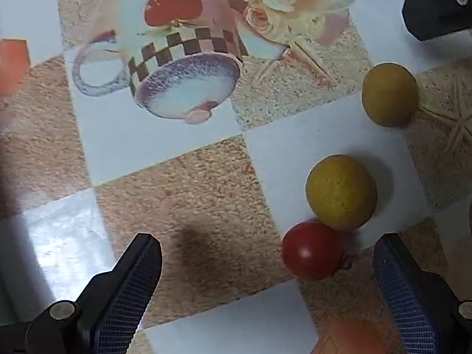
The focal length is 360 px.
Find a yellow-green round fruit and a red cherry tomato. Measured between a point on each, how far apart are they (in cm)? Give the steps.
Yellow-green round fruit: at (341, 191), depth ≈ 12.0 cm
Red cherry tomato: at (311, 249), depth ≈ 12.0 cm
Offset across the image ≈ 2.3 cm
Depth offset = 12.0 − 12.0 = 0.0 cm
Distance = √(offset across the image² + depth offset²) = √(2.3² + 0.0²) = 2.3 cm
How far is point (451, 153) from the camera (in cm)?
15.0
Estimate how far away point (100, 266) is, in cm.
12.8
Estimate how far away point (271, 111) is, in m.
0.15
